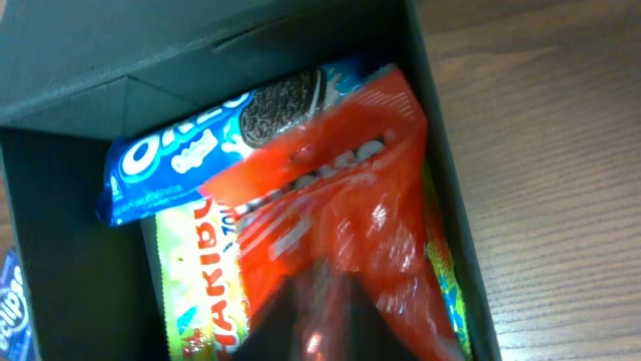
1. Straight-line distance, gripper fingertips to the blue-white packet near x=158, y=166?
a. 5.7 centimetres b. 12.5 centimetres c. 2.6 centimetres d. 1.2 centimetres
b
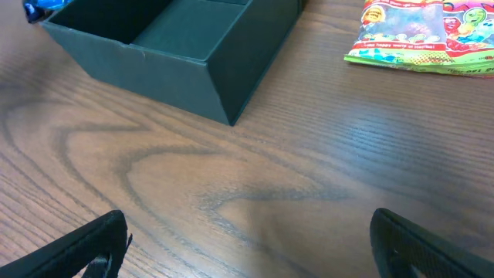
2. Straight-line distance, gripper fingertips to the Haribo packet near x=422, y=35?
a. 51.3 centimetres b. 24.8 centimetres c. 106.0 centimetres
b
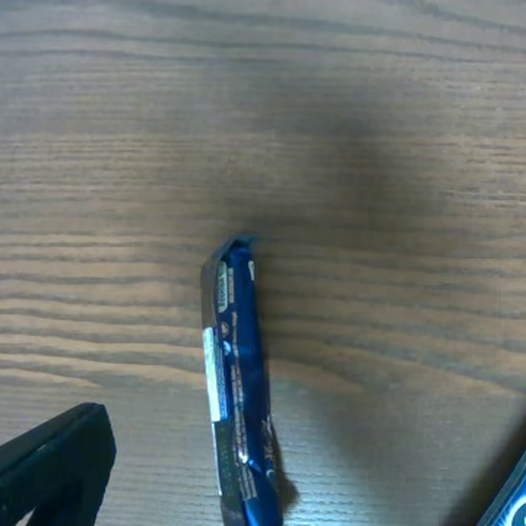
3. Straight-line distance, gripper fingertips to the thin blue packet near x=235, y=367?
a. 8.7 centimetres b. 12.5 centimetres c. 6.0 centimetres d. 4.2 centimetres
b
